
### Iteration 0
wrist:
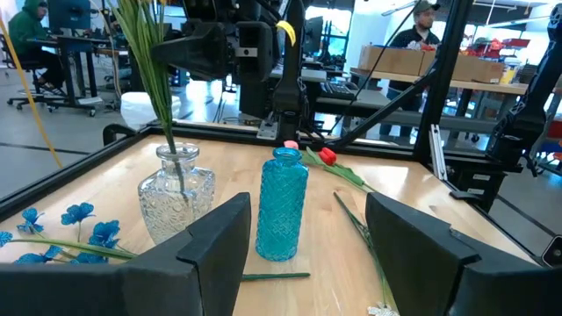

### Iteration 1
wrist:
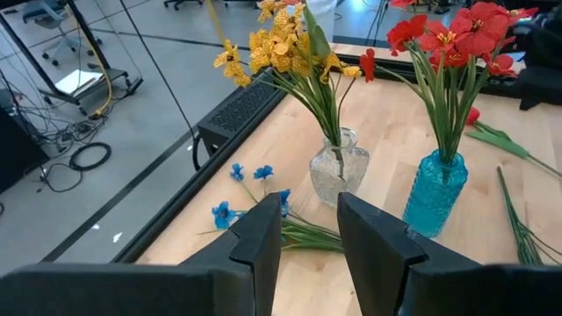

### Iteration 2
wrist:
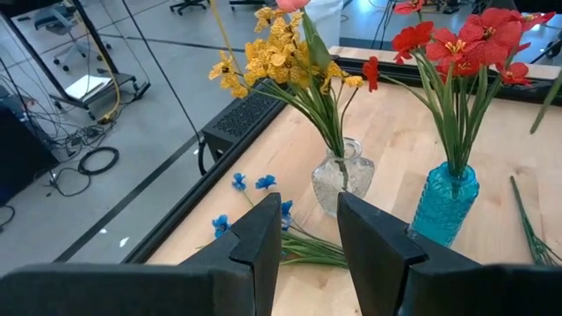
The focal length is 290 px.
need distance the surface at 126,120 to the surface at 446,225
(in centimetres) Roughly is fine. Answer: Close to 272 cm.
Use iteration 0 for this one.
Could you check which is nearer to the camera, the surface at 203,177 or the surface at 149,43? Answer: The surface at 149,43 is the nearer one.
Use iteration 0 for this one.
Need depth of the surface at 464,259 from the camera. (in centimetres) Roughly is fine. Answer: 6 cm.
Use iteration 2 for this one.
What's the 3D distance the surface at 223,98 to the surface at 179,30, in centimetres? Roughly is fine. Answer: Close to 229 cm.
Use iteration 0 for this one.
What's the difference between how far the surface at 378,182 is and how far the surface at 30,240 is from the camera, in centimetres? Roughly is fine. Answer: The surface at 378,182 is farther by 29 cm.
